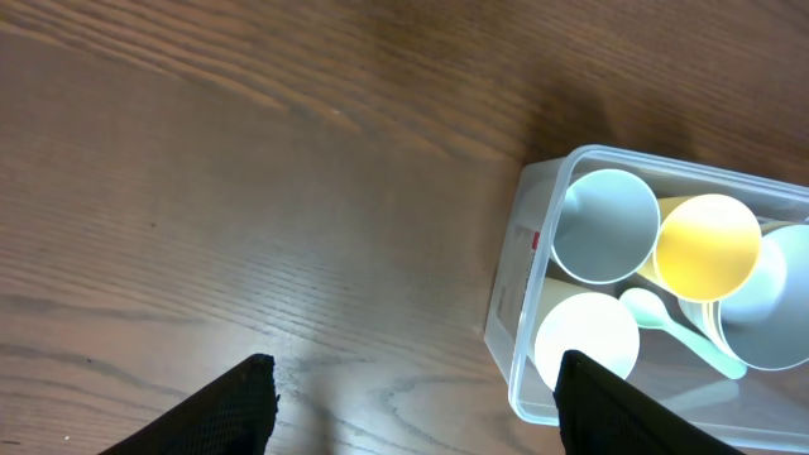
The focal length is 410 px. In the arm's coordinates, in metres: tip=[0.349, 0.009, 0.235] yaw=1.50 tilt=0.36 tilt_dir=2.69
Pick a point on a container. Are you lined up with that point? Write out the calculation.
Container: at (765, 427)
Spot straight below the gripper: (363, 232)
Gap right in the picture ≈ 0.328 m
Gap up in the picture ≈ -0.156 m
Picture right, in the arm's axes = (cos(yaw), sin(yaw)) = (cos(1.50), sin(1.50)) = (0.071, 0.997)
Picture up, in the arm's axes = (-sin(yaw), cos(yaw)) = (-0.997, 0.071)
Move = gap right * picture right + gap up * picture up = 0.328 * (0.071, 0.997) + (-0.156) * (-0.997, 0.071) = (0.179, 0.316) m
Target = tip + move = (0.349, 0.009) + (0.179, 0.316) = (0.528, 0.325) m
Length of the move = sqrt(0.179^2 + 0.316^2) = 0.363 m
Lined up (within 0.02 m)? 0.363 >= 0.02, so no
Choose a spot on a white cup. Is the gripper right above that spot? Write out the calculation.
White cup: at (608, 228)
Spot straight below the gripper: (363, 232)
Gap right in the picture ≈ 0.183 m
Gap up in the picture ≈ 0.010 m
Picture right, in the arm's axes = (cos(yaw), sin(yaw)) = (cos(1.50), sin(1.50)) = (0.071, 0.997)
Picture up, in the arm's axes = (-sin(yaw), cos(yaw)) = (-0.997, 0.071)
Move = gap right * picture right + gap up * picture up = 0.183 * (0.071, 0.997) + 0.010 * (-0.997, 0.071) = (0.003, 0.183) m
Target = tip + move = (0.349, 0.009) + (0.003, 0.183) = (0.352, 0.192) m
Length of the move = sqrt(0.003^2 + 0.183^2) = 0.183 m
Lined up (within 0.02 m)? 0.183 >= 0.02, so no
